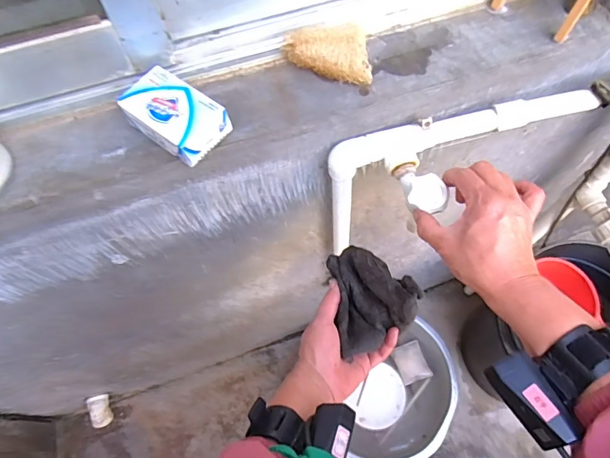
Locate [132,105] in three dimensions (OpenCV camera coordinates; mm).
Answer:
(-179, -127, 454)

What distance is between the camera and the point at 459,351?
50.54 inches

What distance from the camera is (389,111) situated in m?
0.510

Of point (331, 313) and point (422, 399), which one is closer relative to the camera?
point (331, 313)

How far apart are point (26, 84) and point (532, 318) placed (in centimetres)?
53.5

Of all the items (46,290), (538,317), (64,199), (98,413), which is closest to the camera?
(538,317)

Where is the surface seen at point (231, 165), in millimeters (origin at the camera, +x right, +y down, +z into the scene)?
(-84, -73, 504)

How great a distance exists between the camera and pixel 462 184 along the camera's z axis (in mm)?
422

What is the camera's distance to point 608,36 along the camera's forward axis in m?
0.536

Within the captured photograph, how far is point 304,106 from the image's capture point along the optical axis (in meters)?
0.493

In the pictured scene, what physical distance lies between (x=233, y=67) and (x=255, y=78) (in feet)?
0.096

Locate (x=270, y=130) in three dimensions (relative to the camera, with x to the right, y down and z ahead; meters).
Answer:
(-0.037, -0.107, 0.477)

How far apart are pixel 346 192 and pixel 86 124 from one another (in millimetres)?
325

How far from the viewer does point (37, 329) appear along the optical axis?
741 mm

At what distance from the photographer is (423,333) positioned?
49.22 inches

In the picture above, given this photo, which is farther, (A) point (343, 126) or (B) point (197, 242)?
(B) point (197, 242)

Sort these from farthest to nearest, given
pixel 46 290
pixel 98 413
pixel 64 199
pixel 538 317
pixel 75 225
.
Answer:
pixel 98 413 > pixel 46 290 > pixel 75 225 > pixel 64 199 > pixel 538 317

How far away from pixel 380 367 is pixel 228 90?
0.968 metres

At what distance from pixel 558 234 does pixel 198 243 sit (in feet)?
4.276

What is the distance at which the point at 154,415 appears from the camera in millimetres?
1288

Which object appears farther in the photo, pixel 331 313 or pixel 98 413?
pixel 98 413

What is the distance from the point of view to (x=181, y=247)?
0.632m

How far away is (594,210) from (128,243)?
0.776 m
